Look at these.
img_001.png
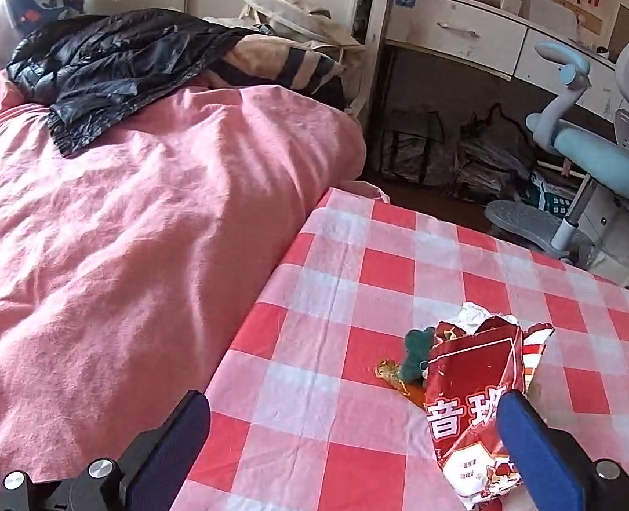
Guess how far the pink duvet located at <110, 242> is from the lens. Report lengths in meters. 0.285 meters
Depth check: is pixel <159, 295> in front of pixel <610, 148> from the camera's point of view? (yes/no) yes
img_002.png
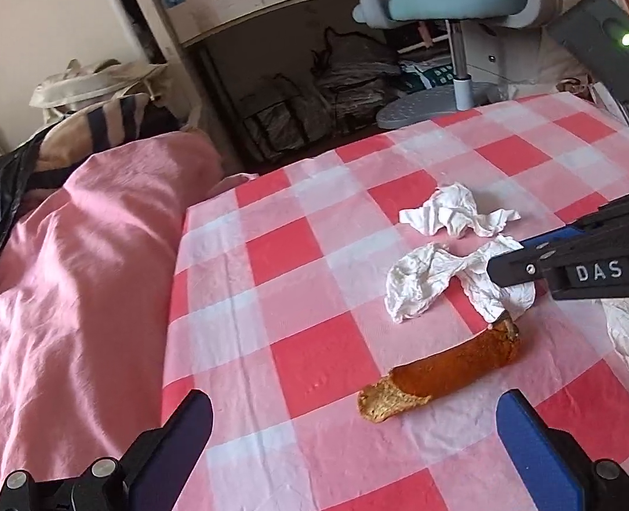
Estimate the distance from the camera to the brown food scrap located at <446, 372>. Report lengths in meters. 0.164 meters
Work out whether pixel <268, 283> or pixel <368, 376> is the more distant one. pixel <268, 283>
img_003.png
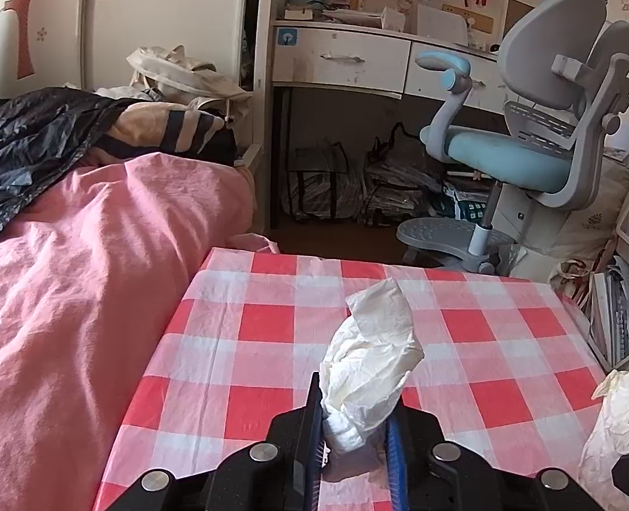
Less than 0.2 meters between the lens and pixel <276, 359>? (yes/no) no
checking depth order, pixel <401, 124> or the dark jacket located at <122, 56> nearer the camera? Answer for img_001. the dark jacket located at <122, 56>
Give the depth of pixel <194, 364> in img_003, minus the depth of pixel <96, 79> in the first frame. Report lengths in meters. -0.238 meters
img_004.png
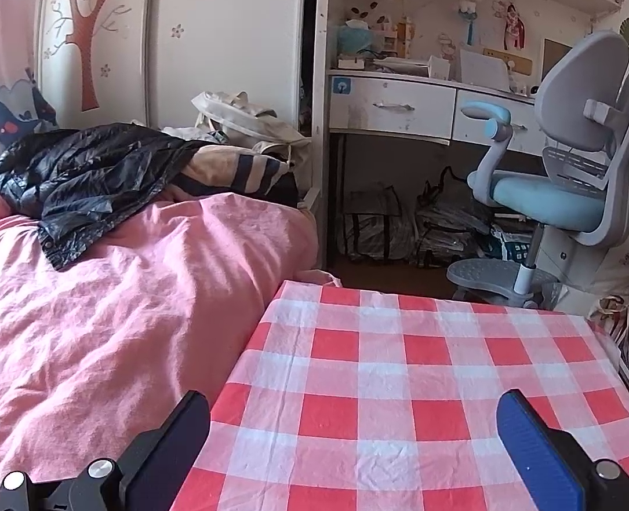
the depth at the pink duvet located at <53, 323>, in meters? 0.352 meters
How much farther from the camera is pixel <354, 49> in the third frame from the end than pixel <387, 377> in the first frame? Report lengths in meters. 1.112 meters
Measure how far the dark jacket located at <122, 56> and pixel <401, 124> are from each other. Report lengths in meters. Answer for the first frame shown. 1.132 meters
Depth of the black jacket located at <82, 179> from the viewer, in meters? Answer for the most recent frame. 0.669 meters
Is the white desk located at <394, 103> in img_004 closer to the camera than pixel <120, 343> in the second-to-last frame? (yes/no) no
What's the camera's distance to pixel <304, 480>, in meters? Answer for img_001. 0.202 meters
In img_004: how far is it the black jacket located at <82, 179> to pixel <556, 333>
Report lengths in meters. 0.957 meters
